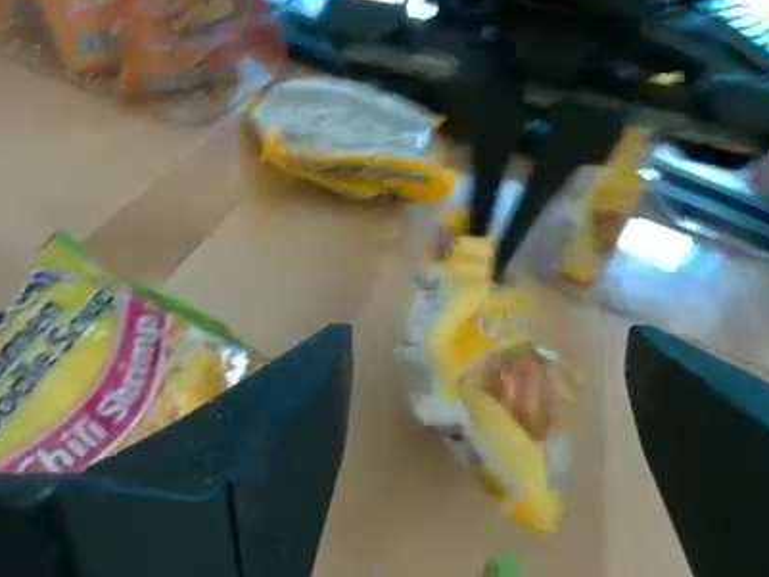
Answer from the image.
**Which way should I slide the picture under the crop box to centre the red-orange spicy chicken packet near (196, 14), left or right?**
right

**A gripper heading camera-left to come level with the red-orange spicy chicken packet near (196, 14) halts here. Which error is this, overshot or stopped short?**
stopped short

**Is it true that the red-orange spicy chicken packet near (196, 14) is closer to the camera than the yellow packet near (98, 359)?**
no

